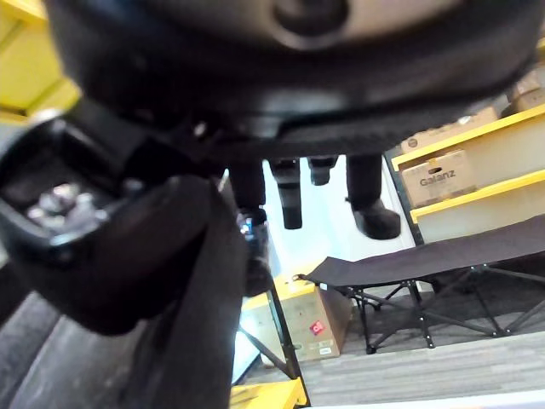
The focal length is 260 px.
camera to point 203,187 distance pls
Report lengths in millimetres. About 61 millimeters.
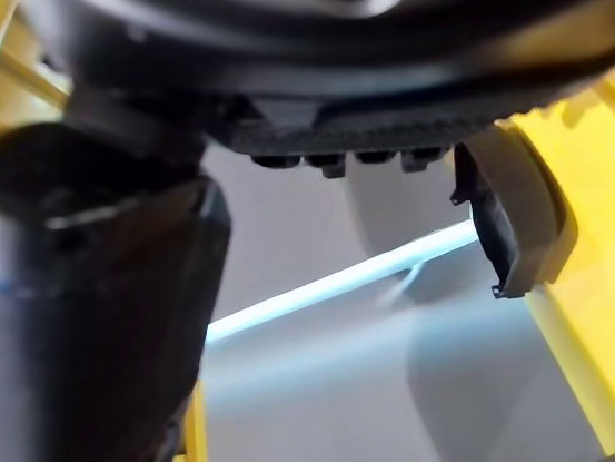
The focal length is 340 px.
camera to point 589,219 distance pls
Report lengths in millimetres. About 179 millimeters.
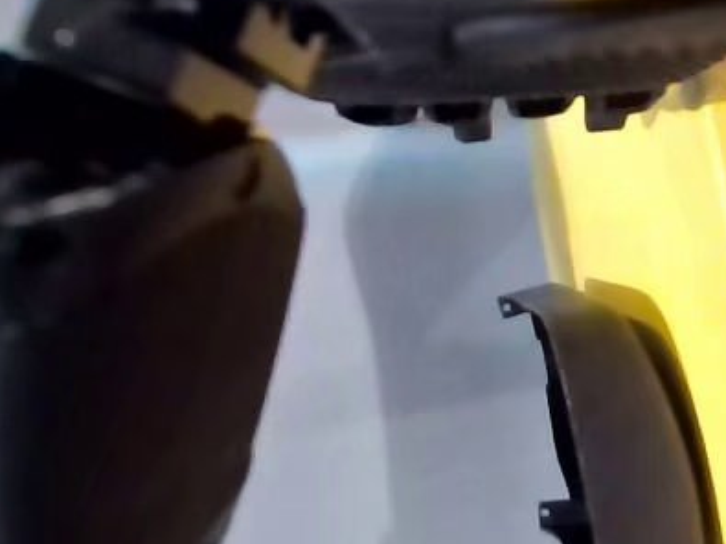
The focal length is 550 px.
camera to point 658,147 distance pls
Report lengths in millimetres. About 142 millimeters.
